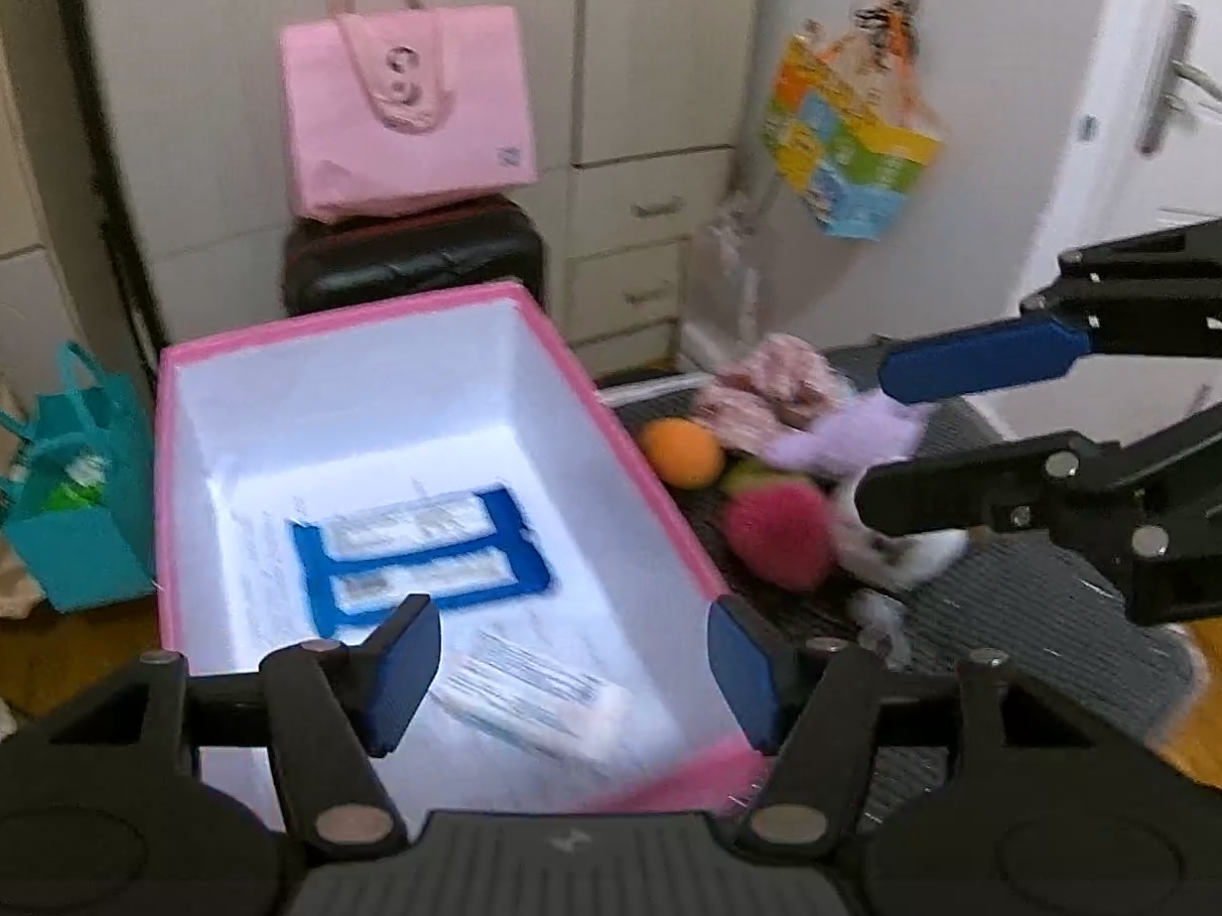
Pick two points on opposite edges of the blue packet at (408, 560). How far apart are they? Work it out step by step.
Physical size: about 12.8 cm
Edge pixels: (302, 581), (534, 537)
Size in the image = sqrt((534 - 302)^2 + (581 - 537)^2) = 236 px
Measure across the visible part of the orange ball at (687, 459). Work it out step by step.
Physical size: about 5.0 cm
Edge pixels: (661, 419), (706, 487)
Size in the image = sqrt((706 - 661)^2 + (487 - 419)^2) = 82 px
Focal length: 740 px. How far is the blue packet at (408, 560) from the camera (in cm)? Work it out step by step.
Distance from the camera = focal length * physical size / size in the image = 740 * 12.8 / 236 = 40.1 cm
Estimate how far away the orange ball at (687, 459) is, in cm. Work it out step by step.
Distance from the camera = focal length * physical size / size in the image = 740 * 5.0 / 82 = 45.1 cm
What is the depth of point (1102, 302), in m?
0.15
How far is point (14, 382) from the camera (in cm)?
102.8
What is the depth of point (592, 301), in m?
1.41
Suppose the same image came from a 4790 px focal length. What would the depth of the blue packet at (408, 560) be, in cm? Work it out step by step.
Distance from the camera = focal length * physical size / size in the image = 4790 * 12.8 / 236 = 259.8 cm
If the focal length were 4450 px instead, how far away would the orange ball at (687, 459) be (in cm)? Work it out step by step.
Distance from the camera = focal length * physical size / size in the image = 4450 * 5.0 / 82 = 271.3 cm
